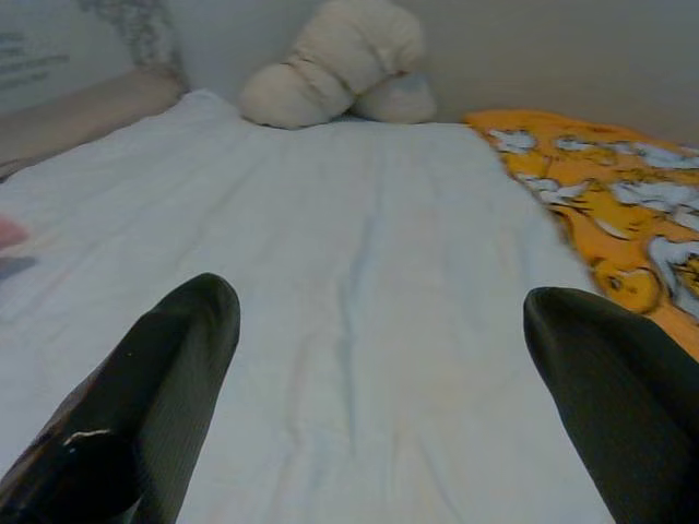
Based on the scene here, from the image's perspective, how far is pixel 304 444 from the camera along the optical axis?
285 mm

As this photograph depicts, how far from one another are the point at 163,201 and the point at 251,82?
1.575ft

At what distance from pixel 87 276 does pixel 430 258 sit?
35.8cm

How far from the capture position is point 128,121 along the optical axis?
2.911 ft

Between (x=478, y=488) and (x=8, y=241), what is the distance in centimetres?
47.2

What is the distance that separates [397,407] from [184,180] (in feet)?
1.623

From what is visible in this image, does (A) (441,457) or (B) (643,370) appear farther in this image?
(A) (441,457)

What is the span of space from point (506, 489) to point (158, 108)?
1011 millimetres

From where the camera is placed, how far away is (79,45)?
832 mm

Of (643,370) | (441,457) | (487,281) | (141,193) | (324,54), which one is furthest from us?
(324,54)

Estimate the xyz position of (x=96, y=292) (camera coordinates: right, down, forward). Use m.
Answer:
(-0.235, 0.028, 0.407)

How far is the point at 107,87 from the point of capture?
0.887 m

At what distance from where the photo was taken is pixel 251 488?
25.7cm

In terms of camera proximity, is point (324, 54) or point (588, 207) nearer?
point (588, 207)

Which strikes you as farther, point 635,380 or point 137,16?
point 137,16

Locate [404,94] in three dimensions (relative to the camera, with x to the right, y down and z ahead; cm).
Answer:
(12.8, -39.5, 104.4)

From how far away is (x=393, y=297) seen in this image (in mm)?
439

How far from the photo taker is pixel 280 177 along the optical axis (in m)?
0.694

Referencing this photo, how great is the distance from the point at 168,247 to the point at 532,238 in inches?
17.67

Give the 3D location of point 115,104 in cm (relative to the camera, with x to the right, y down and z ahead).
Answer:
(-47.6, -31.7, 88.5)

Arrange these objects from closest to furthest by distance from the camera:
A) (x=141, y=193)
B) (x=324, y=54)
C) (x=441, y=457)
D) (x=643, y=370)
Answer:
(x=643, y=370)
(x=441, y=457)
(x=141, y=193)
(x=324, y=54)

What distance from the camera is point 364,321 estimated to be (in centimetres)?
40.2

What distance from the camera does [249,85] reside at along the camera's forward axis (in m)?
0.955
